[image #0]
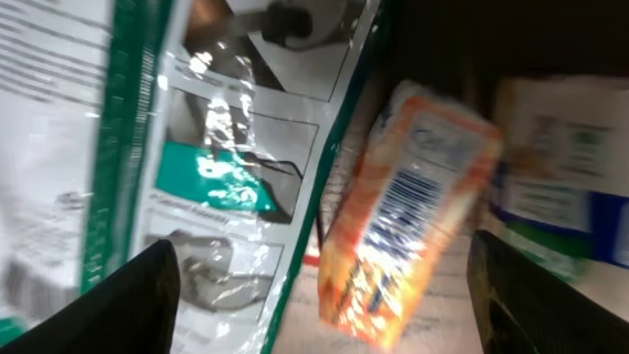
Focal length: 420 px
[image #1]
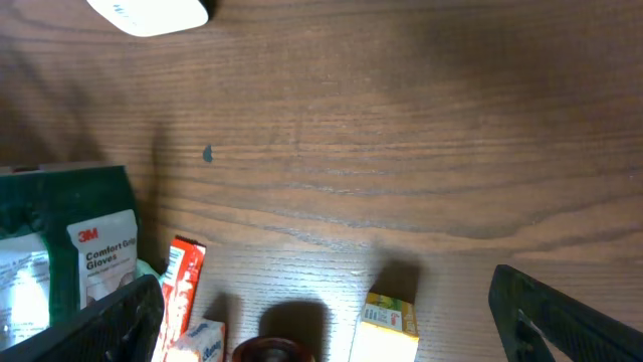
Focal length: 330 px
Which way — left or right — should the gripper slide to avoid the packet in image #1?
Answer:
Right
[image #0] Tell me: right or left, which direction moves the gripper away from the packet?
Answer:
Left
